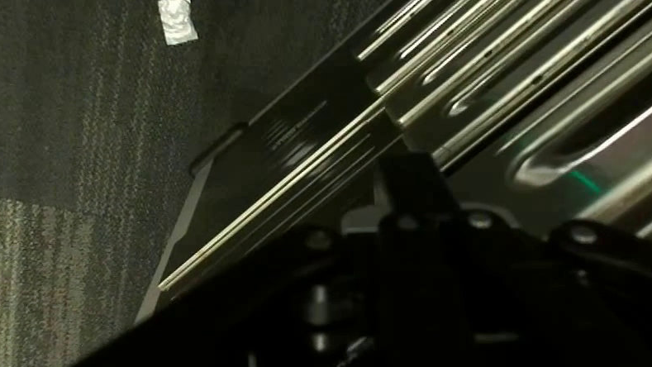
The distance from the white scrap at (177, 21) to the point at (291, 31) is eight inches.
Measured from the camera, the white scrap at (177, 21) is forty inches away.
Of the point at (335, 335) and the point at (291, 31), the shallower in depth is the point at (335, 335).
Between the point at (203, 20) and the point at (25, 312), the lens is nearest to the point at (203, 20).
